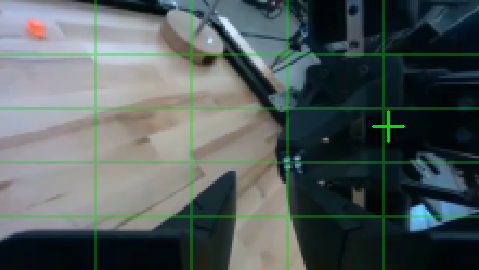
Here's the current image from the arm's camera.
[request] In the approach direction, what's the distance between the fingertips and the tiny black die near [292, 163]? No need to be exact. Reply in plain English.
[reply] About 7 millimeters, forward only.
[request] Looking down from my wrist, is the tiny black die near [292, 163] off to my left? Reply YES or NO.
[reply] NO
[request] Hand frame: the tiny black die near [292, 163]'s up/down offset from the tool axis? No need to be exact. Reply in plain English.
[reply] It's 5 millimeters up.
